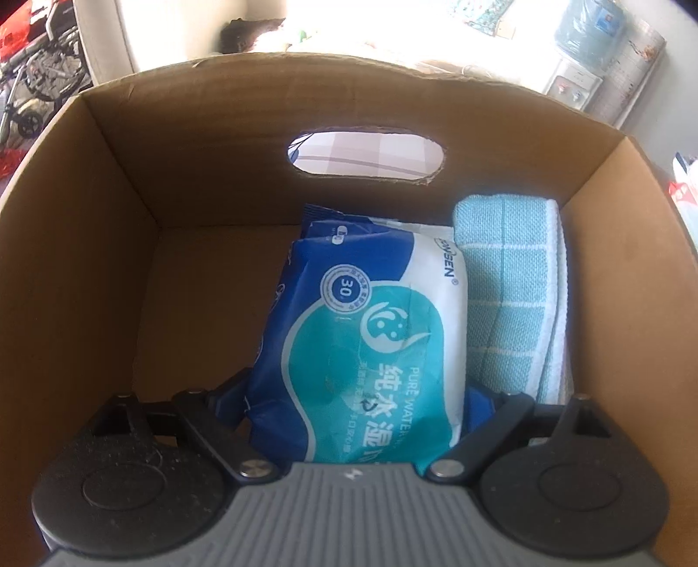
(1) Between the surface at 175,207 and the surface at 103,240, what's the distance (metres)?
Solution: The distance is about 0.056 metres.
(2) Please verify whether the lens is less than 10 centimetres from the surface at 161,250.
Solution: No
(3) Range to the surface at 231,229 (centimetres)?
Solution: It's about 19.8 centimetres away.
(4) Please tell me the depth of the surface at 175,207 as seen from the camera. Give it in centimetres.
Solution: Roughly 17.5 centimetres.
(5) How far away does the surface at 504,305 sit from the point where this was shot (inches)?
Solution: Roughly 5.8 inches from the viewpoint.
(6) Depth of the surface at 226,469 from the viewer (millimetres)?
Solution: The surface at 226,469 sits about 60 millimetres away.
